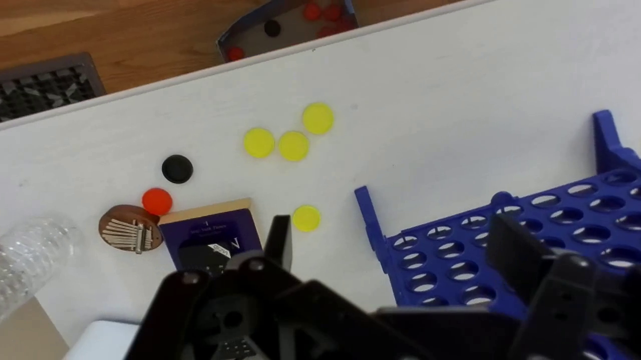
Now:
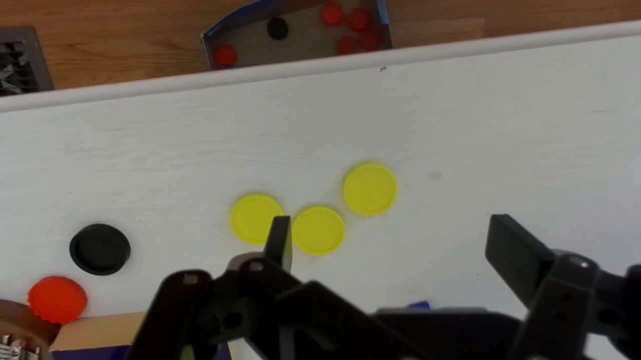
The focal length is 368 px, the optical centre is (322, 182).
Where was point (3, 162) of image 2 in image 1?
[124, 125]
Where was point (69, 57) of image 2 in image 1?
[117, 72]
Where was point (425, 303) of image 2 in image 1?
[365, 188]
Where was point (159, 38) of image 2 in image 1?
[184, 48]
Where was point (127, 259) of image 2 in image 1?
[192, 173]
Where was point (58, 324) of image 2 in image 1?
[158, 216]
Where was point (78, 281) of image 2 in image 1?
[167, 189]
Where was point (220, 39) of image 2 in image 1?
[230, 43]
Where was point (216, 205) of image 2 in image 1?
[235, 137]
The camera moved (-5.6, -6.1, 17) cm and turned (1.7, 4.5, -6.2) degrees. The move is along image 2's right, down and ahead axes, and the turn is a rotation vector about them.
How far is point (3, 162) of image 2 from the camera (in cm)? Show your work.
In image 1: (124, 125)
Lens distortion: small
Without the rotation = (124, 125) rotated by (-1.7, -4.5, 6.2) degrees = (93, 110)
Parallax in x = 93 − 3 = 90 px
Pixels from centre = 93 − 322 = -229 px
Depth = (focal length × move right − pixels from centre × move ahead) ÷ parallax = (368 × (-5.6) − (-229) × 17) ÷ 90 = (-2060.8 − (-3893)) ÷ 90 = 1832.2 ÷ 90 = 20.4 cm
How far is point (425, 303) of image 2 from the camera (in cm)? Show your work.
In image 1: (365, 188)
Lens distortion: small
Without the rotation = (365, 188) rotated by (-1.7, -4.5, 6.2) degrees = (335, 202)
Parallax in y = 202 − 303 = -101 px
Pixels from centre = 202 − 182 = 20 px
Depth = (focal length × move down − pixels from centre × move ahead) ÷ parallax = (368 × (-6.1) − 20 × 17) ÷ (-101) = (-2244.8 − 340) ÷ (-101) = -2584.8 ÷ (-101) = 25.6 cm
